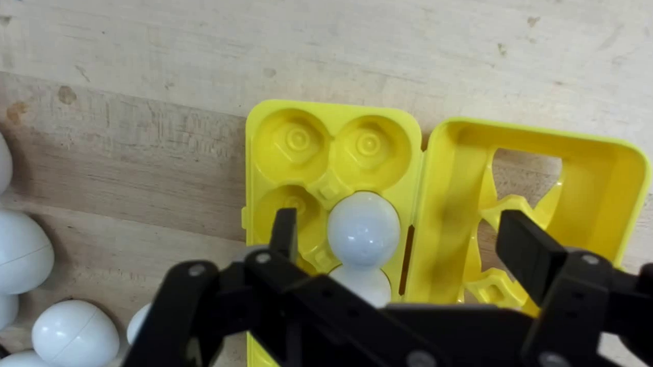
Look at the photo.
Q1. How much distance separates the camera from the end egg at (363, 230)? I need it in centimeters. Number only.
A1. 21.2

Q2. Distance between pixel (251, 333) and the end egg at (363, 230) please
I need it in centimeters. Number only.
A2. 10.6

Q3. From the camera's point of view, is pixel (448, 273) or pixel (251, 333) farther away?
A3. pixel (448, 273)

Q4. Depth comparison between pixel (245, 348) and the carton at (331, 112): which is farther?
A4. pixel (245, 348)

Q5. Find the depth of pixel (565, 263). I need it in centimeters. Number only.
A5. 11.4

